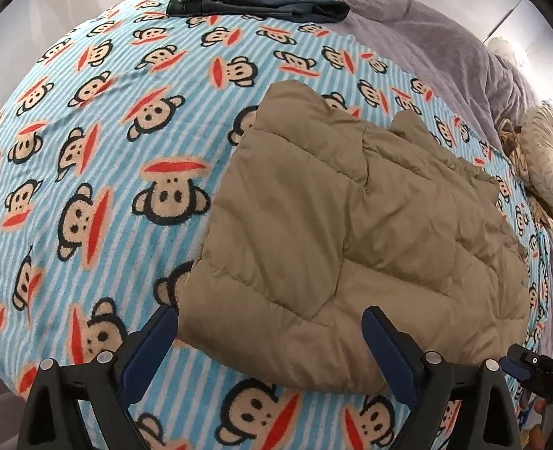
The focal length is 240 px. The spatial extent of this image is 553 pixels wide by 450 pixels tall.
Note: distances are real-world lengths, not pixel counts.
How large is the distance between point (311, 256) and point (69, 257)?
220mm

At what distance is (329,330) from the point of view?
0.503 ft

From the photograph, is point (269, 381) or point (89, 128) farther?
point (89, 128)

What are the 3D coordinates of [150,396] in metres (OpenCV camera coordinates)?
(-0.106, 0.143, 0.137)

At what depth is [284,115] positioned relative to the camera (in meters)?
0.18

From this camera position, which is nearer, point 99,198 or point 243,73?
point 99,198

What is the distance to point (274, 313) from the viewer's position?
5.65 inches

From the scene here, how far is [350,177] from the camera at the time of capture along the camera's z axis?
0.18 metres

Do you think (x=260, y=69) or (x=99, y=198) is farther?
(x=260, y=69)

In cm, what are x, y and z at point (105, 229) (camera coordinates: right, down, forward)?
(-15.7, 0.2, 17.4)

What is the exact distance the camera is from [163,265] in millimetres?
181

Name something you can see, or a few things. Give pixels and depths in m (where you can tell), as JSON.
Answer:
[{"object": "blue striped monkey-print blanket", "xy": [95, 152], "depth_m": 0.196}, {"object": "grey duvet", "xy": [438, 37]}, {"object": "tan quilted puffer jacket", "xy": [362, 240], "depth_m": 0.178}, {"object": "round cream cushion", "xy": [549, 159]}]

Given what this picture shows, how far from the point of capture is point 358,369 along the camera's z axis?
144mm

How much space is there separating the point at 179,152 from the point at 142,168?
0.135 feet

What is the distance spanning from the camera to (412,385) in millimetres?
53

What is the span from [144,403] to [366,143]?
31.5 centimetres

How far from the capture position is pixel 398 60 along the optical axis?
445mm

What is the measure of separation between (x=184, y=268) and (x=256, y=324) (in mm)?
86
